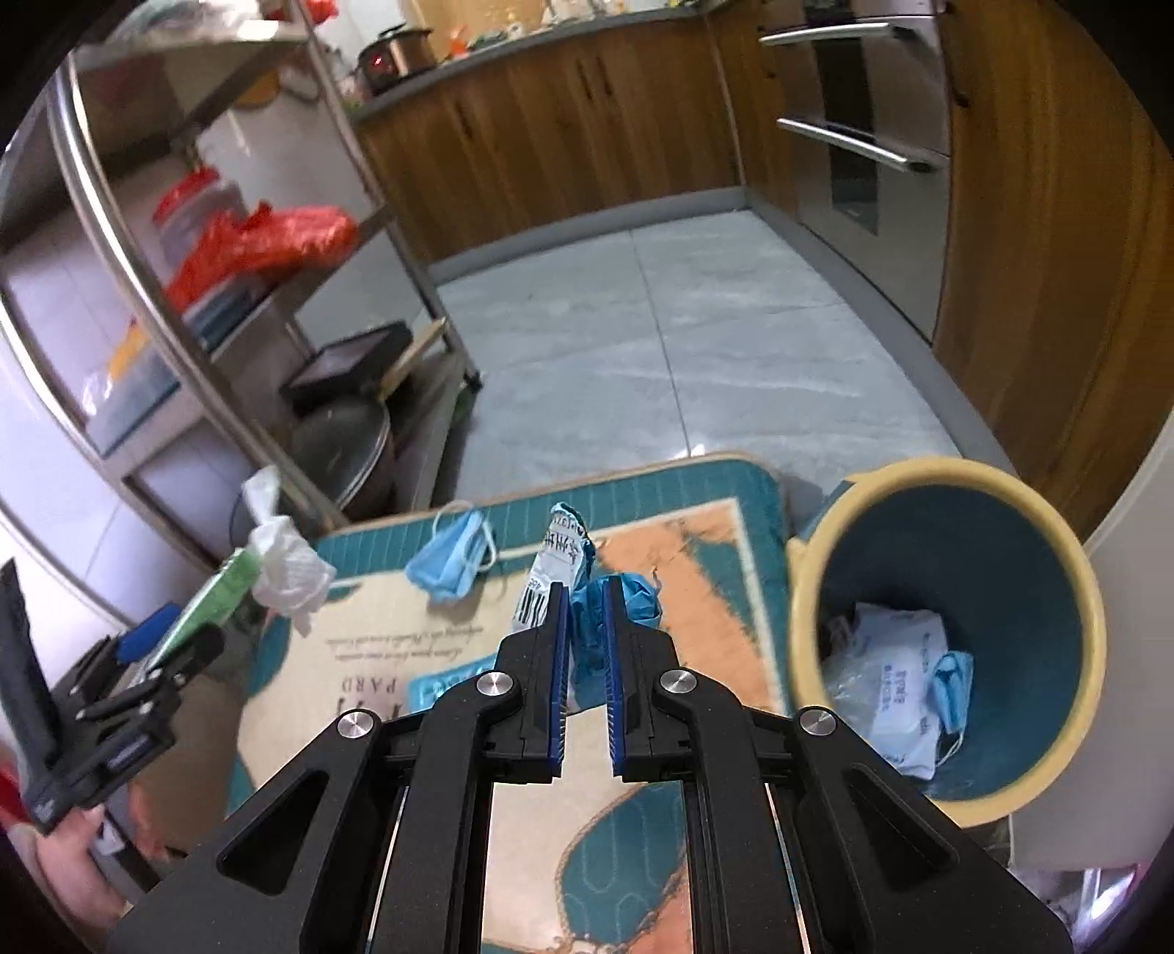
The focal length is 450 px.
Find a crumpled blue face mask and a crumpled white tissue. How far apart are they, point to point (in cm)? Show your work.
Crumpled blue face mask: pixel (452, 562), depth ≈ 34.0 cm
Crumpled white tissue: pixel (287, 562), depth ≈ 21.2 cm
Gap across the image ≈ 6.6 cm
Depth gap = 34.0 - 21.2 = 12.8 cm
Total distance = sqrt(gap across the image^2 + depth gap^2) = sqrt(6.6^2 + 12.8^2) = 14.4 cm
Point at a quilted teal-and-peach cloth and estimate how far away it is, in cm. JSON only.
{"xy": [705, 544], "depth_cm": 31.8}
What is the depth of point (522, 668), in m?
0.081
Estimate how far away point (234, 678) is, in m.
0.508
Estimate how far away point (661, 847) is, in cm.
19.8
